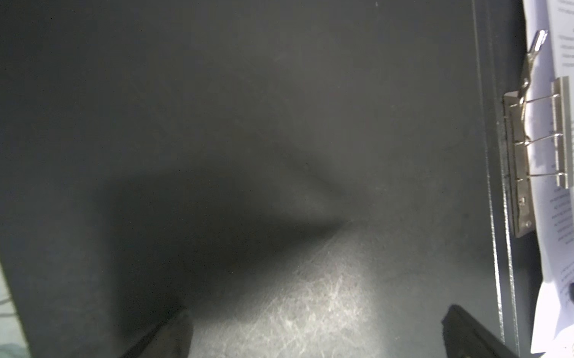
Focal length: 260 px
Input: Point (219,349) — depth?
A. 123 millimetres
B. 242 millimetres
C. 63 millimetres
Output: A
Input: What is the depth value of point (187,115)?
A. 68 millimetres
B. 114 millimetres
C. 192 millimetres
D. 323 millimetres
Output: B
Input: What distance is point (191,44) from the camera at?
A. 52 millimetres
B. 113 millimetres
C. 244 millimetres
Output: B
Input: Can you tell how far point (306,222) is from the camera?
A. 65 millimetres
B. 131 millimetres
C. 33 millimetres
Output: B
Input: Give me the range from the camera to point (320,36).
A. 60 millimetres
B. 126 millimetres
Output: B
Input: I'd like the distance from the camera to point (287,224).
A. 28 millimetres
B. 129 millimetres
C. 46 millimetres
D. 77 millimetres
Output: B
